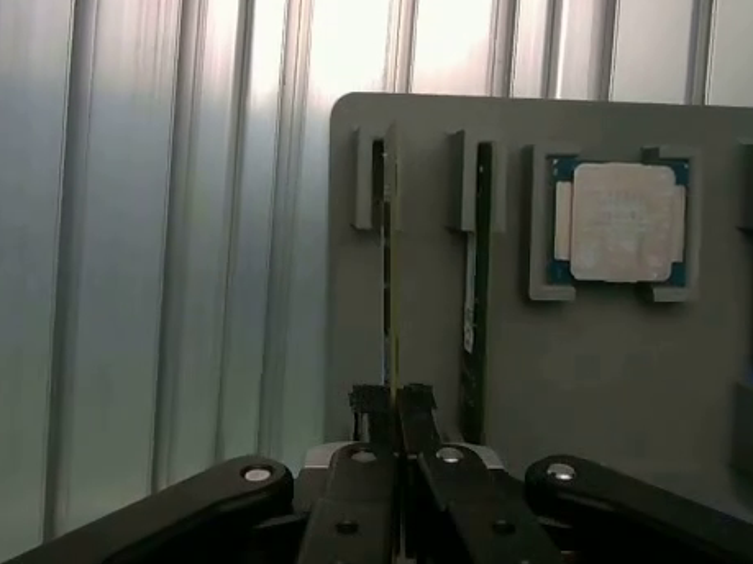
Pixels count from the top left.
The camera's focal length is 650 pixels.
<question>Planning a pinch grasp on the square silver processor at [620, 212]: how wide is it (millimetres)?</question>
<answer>48 millimetres</answer>
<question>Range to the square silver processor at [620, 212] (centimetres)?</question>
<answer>23.4 centimetres</answer>
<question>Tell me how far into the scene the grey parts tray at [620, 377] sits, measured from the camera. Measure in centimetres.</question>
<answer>24.8 centimetres</answer>
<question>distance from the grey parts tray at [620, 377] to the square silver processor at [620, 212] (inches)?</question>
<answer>2.6 inches</answer>
